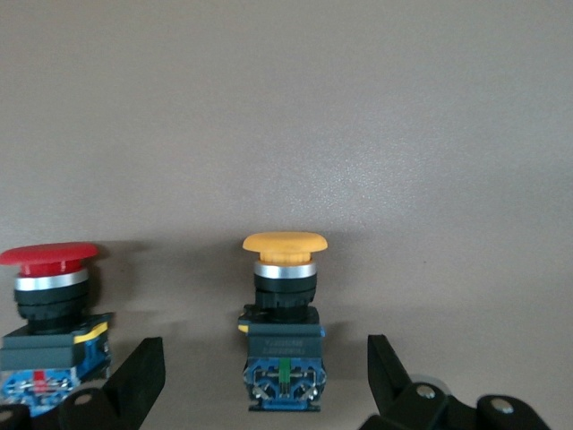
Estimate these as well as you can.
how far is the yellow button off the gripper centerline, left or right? 0.009 meters to the right
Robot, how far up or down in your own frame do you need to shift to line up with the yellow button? 0.045 meters up
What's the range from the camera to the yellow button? 0.161 meters
